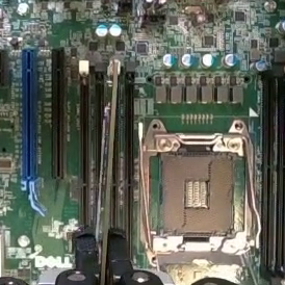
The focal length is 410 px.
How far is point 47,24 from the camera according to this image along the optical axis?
0.280m

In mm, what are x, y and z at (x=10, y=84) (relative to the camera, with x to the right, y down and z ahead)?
(-93, -41, 279)

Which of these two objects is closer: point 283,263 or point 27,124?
point 27,124

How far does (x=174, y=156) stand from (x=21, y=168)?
0.107 meters

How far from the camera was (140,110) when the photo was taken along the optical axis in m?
0.290

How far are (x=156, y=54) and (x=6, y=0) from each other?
11.3 centimetres

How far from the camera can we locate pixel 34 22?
0.279 m

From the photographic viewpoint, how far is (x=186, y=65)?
284mm

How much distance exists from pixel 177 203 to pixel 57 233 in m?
0.087

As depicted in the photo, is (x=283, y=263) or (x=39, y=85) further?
(x=283, y=263)

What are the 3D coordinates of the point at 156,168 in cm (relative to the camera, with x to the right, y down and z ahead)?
(0.9, 1.8, 29.2)

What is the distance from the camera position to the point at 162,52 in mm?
290

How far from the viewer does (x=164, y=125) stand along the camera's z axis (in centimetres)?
29.2

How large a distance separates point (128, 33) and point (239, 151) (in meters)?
0.112

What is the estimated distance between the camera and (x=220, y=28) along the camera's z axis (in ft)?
0.965

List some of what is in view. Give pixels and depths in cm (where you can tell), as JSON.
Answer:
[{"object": "processor socket", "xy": [196, 192], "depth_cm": 29.6}, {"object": "ram", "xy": [108, 144]}]

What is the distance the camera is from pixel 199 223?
0.973ft
